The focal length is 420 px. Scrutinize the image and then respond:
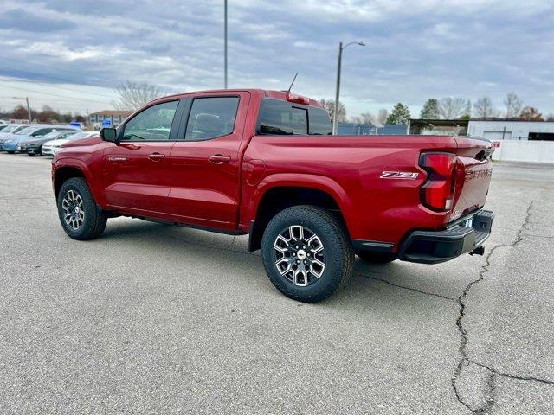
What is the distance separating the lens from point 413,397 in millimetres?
2420

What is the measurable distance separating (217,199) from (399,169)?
1.87 meters

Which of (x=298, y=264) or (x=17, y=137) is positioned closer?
(x=298, y=264)

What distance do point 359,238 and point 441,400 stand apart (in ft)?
4.40

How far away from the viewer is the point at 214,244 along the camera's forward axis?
571 centimetres

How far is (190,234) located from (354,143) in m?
3.56

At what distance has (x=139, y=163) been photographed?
4.88 metres

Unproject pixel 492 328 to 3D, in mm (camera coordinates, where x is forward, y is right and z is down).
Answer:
(3324, 1698, 953)

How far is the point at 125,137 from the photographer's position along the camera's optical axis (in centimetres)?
517

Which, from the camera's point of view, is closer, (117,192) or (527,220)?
(117,192)

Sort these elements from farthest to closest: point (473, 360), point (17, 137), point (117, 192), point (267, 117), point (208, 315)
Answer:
1. point (17, 137)
2. point (117, 192)
3. point (267, 117)
4. point (208, 315)
5. point (473, 360)

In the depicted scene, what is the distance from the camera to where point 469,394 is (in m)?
2.46

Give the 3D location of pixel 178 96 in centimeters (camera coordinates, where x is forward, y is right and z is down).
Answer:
(475, -111, -125)

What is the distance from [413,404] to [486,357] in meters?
0.84

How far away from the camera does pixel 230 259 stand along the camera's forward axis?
16.5 ft

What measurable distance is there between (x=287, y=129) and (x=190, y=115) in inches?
42.8

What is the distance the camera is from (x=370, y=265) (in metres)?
4.85

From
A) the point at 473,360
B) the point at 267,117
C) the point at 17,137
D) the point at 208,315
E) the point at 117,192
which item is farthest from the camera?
the point at 17,137

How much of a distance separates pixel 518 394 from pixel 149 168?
400cm

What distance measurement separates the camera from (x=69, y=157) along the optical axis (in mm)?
5629

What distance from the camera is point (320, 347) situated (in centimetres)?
296

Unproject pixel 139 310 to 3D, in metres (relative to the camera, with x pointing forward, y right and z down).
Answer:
(3.48, -1.13, 0.85)

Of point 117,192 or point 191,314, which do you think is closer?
point 191,314
